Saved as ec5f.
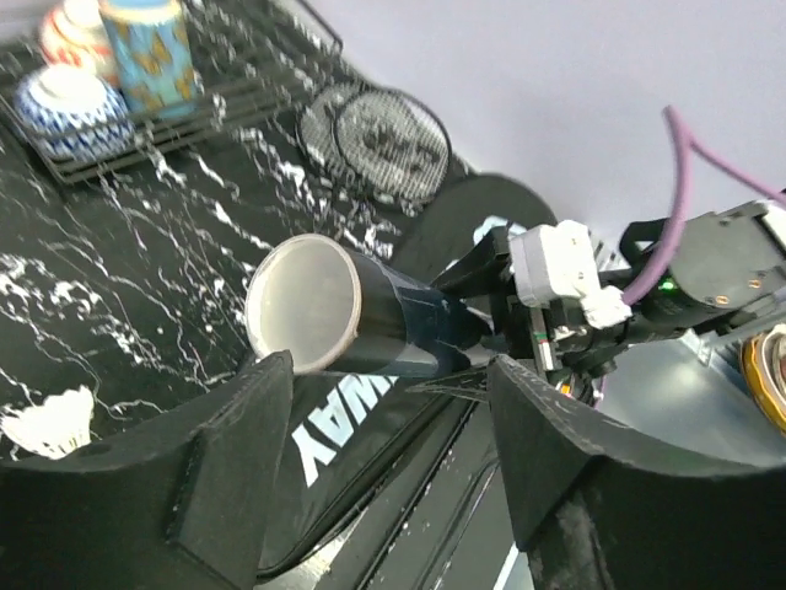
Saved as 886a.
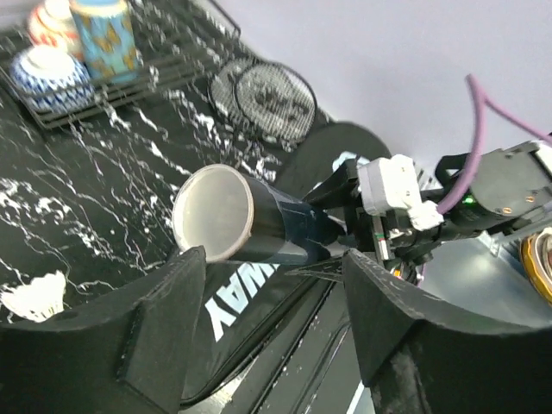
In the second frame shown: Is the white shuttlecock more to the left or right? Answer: Left
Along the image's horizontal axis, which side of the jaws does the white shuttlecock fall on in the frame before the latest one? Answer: Left
